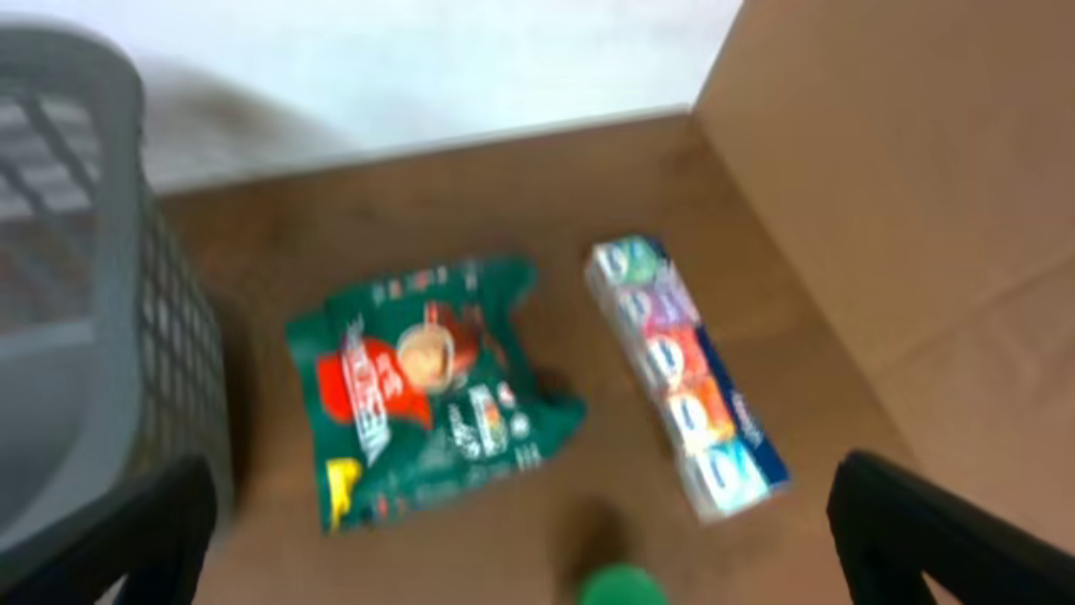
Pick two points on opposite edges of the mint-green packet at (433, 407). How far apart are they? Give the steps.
Real size ≈ 18.9 cm
Endpoints: (388, 278), (462, 490)
Size in the image = sqrt((462 - 388)^2 + (490 - 278)^2) = 225 px
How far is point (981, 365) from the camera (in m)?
0.462
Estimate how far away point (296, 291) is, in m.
0.544
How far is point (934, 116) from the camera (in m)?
0.453
